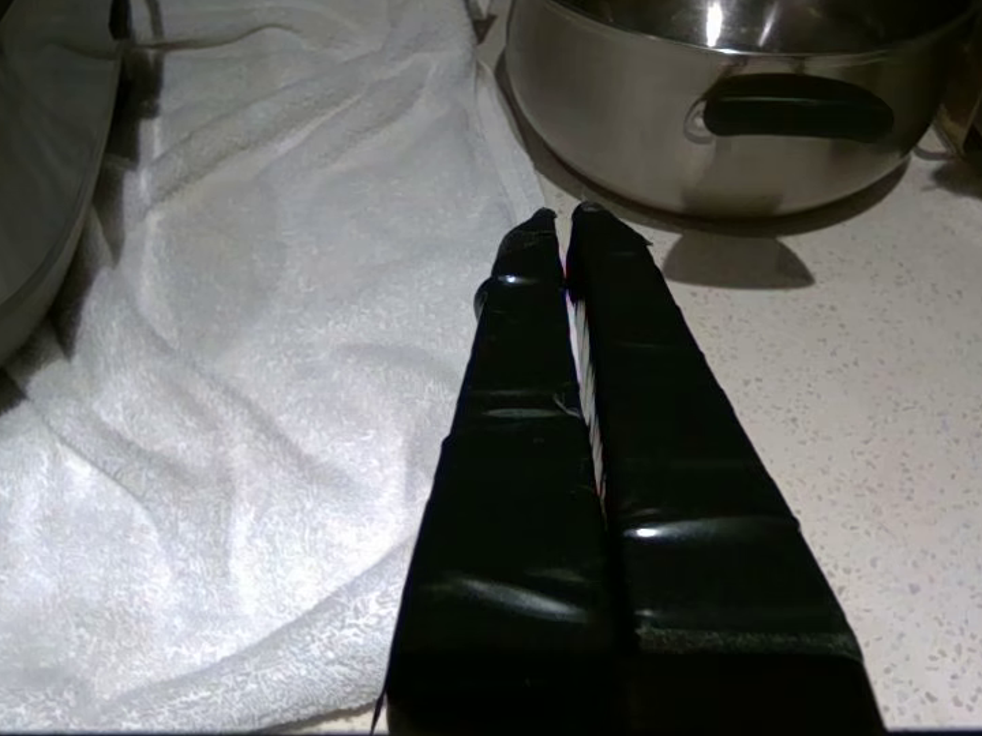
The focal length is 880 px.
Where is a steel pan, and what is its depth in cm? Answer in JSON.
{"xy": [738, 14], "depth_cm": 54.8}
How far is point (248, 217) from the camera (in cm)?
45.0
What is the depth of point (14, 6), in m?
0.316
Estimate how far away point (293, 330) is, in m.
0.402
